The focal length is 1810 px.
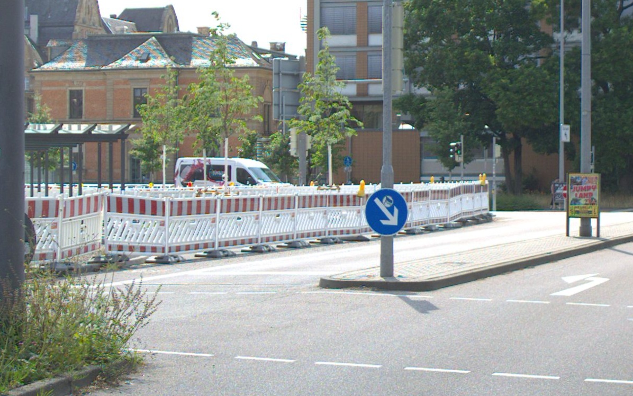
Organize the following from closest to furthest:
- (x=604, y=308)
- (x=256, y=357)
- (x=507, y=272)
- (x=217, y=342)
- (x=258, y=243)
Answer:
(x=256, y=357), (x=217, y=342), (x=604, y=308), (x=507, y=272), (x=258, y=243)

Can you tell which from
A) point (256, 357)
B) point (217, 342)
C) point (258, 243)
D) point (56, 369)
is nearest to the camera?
point (56, 369)

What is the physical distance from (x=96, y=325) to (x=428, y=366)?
2.82m

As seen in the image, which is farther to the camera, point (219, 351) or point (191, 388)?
point (219, 351)

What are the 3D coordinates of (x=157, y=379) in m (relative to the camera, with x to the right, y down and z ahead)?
(-1.10, 1.25, 12.55)

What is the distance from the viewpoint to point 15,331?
12016 mm

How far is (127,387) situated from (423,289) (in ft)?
34.5

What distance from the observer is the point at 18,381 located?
11147mm

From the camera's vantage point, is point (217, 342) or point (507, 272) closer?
point (217, 342)

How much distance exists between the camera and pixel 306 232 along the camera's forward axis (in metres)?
36.0

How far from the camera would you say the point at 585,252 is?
30805 mm

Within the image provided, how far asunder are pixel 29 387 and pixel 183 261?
59.5ft

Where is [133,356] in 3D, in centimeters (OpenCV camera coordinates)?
(-126, 108, 1242)

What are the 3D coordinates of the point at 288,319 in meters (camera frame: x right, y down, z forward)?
(-0.28, 1.19, 17.91)

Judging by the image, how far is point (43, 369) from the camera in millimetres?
11120

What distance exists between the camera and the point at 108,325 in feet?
42.1

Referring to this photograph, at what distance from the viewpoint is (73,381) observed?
11.5 metres

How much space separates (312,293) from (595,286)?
4330 millimetres

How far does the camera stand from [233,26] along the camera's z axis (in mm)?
50622

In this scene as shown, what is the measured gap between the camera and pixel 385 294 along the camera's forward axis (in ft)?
72.6

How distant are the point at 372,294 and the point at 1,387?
10.6 meters

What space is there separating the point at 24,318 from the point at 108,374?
2.45ft
